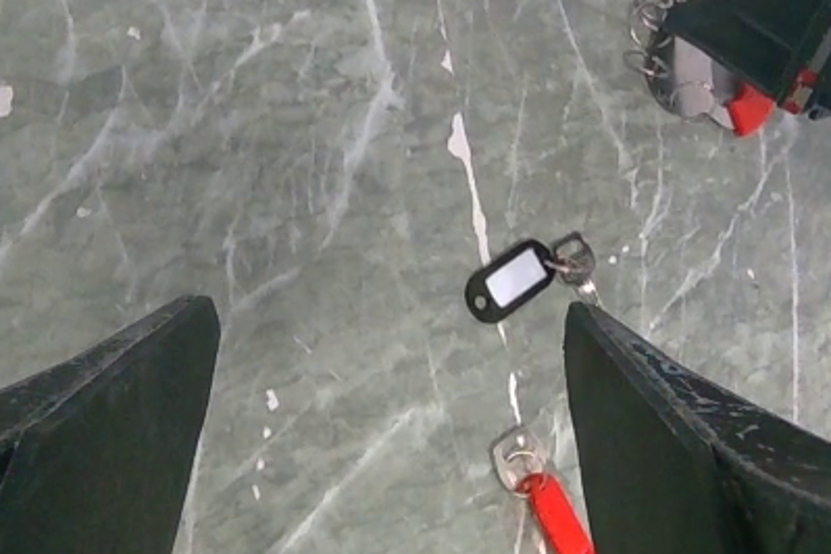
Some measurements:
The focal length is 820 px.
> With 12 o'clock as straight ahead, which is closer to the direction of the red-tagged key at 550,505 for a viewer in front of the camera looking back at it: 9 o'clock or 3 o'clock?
9 o'clock
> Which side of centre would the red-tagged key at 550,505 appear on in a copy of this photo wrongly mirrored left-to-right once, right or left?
left
